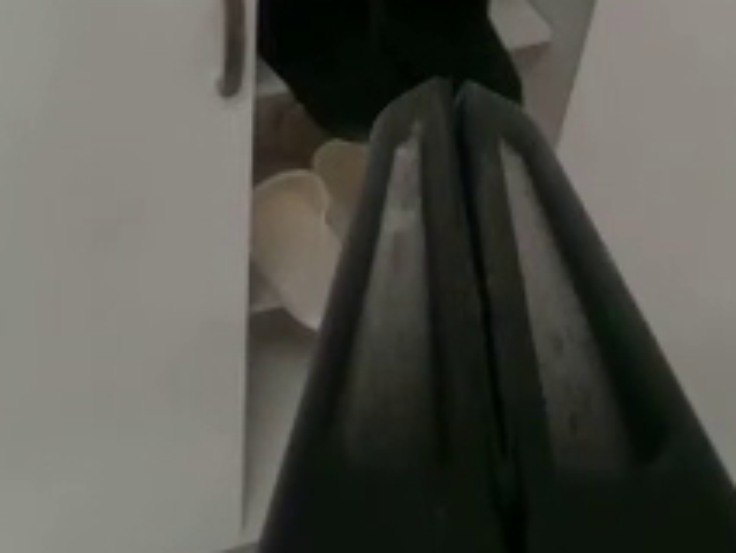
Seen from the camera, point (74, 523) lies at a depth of 70.8 centimetres.
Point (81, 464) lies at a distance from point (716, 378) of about 39.9 centimetres.
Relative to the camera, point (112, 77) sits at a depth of 47.9 centimetres.
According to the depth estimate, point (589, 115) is 64.1 centimetres from the camera.
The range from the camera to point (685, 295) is 70.4 centimetres.
